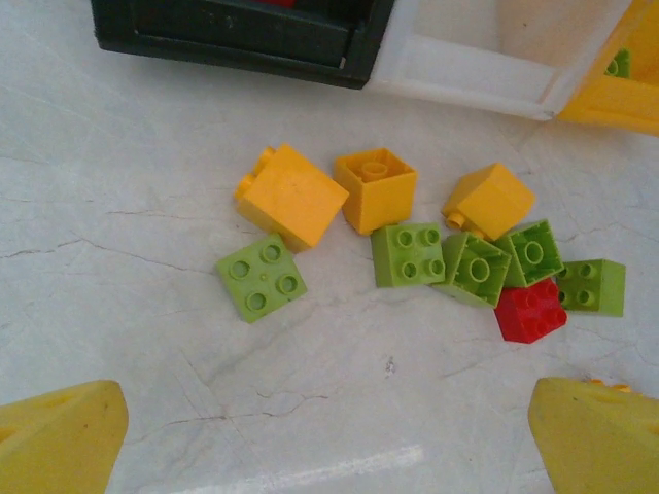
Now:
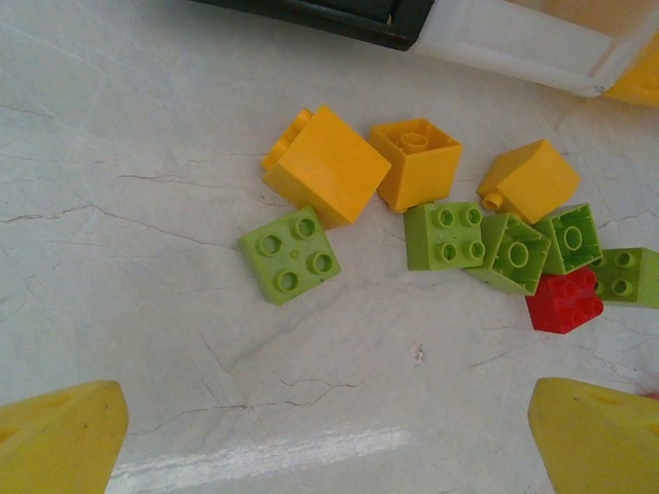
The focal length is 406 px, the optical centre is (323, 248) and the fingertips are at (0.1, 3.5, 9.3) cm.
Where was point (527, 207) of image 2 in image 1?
[487, 225]
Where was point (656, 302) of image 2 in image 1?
[619, 310]
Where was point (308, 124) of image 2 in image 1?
[271, 160]
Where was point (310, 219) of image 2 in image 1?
[276, 245]
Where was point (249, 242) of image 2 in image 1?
[223, 268]
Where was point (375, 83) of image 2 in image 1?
[339, 118]
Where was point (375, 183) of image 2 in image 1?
[334, 211]
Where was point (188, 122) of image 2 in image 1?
[168, 163]
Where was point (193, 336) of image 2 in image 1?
[175, 353]
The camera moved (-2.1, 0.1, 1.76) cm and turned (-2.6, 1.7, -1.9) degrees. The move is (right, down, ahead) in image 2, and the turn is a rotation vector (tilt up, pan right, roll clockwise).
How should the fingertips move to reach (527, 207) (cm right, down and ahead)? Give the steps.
Same point in image 1: (487, 225)
Lens distortion: small
Corrected for the turn = (487, 225) rotated by (2.6, -1.7, 1.9) degrees = (475, 212)
Shift in x = 475 − 527 = -52 px
Pixels from centre = 475 − 323 = 152 px
Depth = (focal length × move right − pixels from centre × move ahead) / shift = (406 × (-2.1) − 152 × 1.76) / (-52) = (-852.6 − 267.52) / (-52) = -1120.12 / (-52) = 21.5 cm
Right of the camera = (x − centre x) × depth / focal length = (527 − 323) × 21.5 / 406 = 10.8 cm
Down from the camera = (y − centre y) × depth / focal length = (207 − 248) × 21.5 / 406 = -2.2 cm
From the fingertips = (right, down, depth) − fingertips = (10.8, -2.2, 21.5) − (0.1, 3.5, 9.3) = (10.7, -5.7, 12.2) cm
Between the fingers? no
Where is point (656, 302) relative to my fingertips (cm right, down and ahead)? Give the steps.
Same point in image 1: (619, 310)
Lens distortion: small
Corrected for the turn = (619, 310) rotated by (2.6, -1.7, 1.9) degrees = (597, 299)
Shift in x = 597 − 656 = -59 px
Pixels from centre = 597 − 323 = 274 px
Depth = (focal length × move right − pixels from centre × move ahead) / shift = (406 × (-2.1) − 274 × 1.76) / (-59) = (-852.6 − 482.24) / (-59) = -1334.84 / (-59) = 22.6 cm
Right of the camera ≈ 18.8 cm
Down from the camera ≈ 3.0 cm
From the fingertips = (right, down, depth) − fingertips = (18.8, 3.0, 22.6) − (0.1, 3.5, 9.3) = (18.7, -0.5, 13.3) cm
Between the fingers? no
